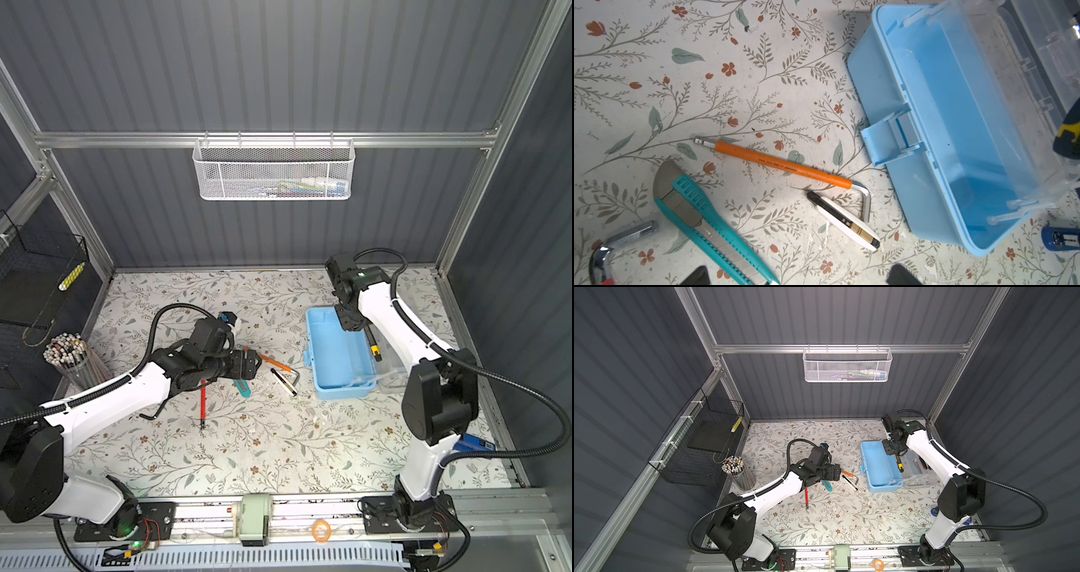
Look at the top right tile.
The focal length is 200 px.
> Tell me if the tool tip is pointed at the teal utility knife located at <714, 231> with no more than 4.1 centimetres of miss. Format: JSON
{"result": false}
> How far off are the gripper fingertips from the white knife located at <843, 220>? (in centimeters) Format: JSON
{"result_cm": 14.3}
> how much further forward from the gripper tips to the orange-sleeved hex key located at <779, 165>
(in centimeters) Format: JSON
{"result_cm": 13.0}
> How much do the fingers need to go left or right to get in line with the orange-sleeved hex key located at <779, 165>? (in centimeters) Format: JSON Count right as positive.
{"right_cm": -2.0}
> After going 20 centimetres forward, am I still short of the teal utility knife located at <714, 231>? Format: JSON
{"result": false}
